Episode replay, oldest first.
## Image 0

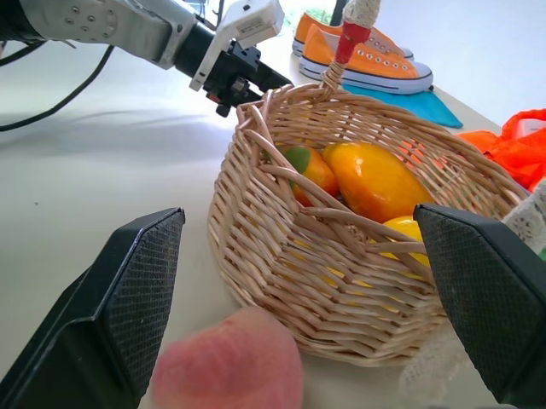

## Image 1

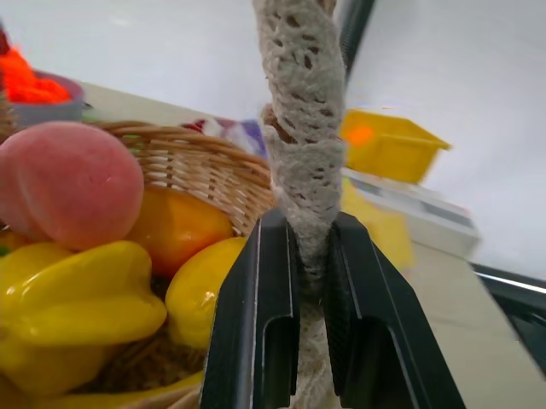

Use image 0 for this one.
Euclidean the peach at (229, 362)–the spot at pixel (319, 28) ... 25in
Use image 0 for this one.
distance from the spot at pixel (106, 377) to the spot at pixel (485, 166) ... 11in
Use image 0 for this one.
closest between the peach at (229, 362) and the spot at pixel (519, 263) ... the spot at pixel (519, 263)
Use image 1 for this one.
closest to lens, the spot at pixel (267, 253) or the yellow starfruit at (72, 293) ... the spot at pixel (267, 253)
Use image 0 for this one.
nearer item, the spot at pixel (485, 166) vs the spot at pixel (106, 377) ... the spot at pixel (106, 377)
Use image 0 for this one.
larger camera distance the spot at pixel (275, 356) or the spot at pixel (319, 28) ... the spot at pixel (319, 28)
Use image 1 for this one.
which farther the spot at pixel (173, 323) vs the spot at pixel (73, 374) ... the spot at pixel (173, 323)
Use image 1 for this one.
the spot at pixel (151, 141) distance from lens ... 9in
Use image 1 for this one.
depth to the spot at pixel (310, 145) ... 3in
